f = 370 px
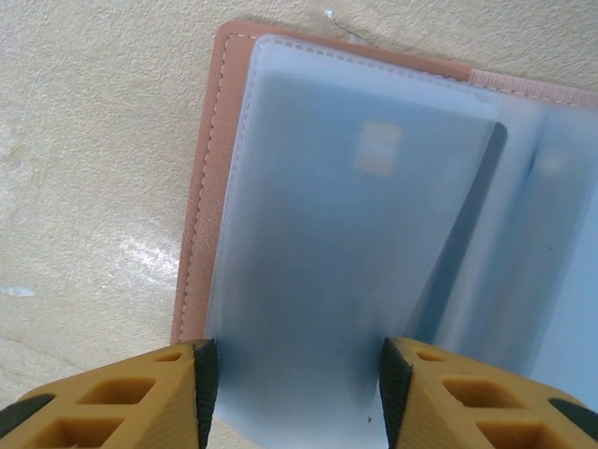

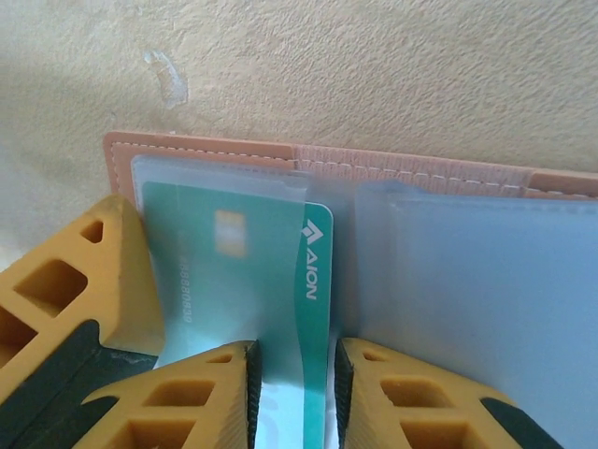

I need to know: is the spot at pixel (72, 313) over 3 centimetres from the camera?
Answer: Yes
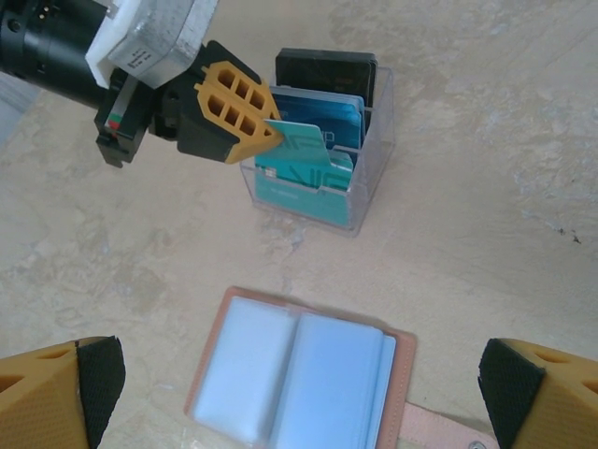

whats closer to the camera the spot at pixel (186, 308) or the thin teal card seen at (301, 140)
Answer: Should be the thin teal card seen at (301, 140).
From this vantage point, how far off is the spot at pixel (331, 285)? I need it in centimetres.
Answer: Maybe 29.1 centimetres.
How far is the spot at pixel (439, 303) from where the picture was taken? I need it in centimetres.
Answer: Roughly 25.8 centimetres from the viewpoint.
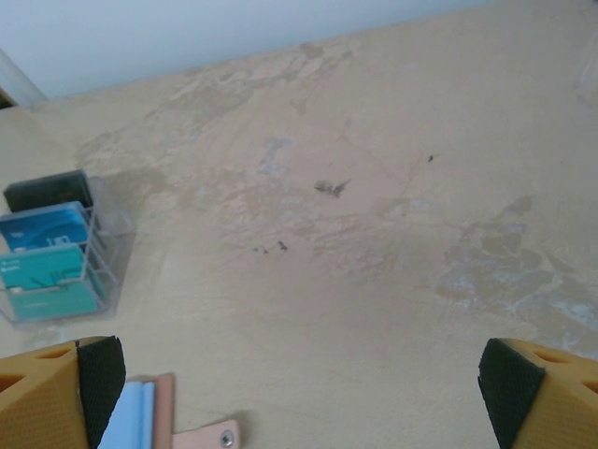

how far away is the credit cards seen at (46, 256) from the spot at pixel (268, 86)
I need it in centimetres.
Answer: It's about 31.8 centimetres.
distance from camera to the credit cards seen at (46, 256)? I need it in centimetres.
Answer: Depth: 32.1 centimetres.
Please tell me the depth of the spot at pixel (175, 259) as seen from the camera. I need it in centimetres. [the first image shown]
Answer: Close to 10.3 centimetres.
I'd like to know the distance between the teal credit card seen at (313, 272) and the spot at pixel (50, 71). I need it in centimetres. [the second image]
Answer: Best guess: 9.4 centimetres.
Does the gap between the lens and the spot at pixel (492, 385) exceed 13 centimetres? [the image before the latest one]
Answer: No
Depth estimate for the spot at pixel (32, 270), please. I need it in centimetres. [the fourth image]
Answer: I'd estimate 32.6 centimetres.
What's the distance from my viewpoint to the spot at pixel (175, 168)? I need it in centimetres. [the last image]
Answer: 42.7 centimetres, roughly.
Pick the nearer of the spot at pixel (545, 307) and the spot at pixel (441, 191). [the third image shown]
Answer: The spot at pixel (545, 307) is in front.
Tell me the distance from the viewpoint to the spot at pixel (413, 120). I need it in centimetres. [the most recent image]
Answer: About 38.4 centimetres.
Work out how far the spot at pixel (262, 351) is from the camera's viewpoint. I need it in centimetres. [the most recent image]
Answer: Depth: 28.3 centimetres.
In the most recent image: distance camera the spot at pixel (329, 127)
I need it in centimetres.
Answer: Approximately 40.6 centimetres.
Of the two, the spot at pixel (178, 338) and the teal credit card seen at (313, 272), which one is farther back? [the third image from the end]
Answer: That's the spot at pixel (178, 338).
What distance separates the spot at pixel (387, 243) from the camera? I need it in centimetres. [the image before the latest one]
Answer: Somewhere near 28.8 centimetres.
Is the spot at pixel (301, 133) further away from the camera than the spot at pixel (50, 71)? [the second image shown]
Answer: No
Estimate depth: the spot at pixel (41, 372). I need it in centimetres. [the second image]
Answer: It's roughly 6.2 centimetres from the lens.
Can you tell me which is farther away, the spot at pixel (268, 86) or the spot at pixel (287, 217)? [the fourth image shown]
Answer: The spot at pixel (268, 86) is further.
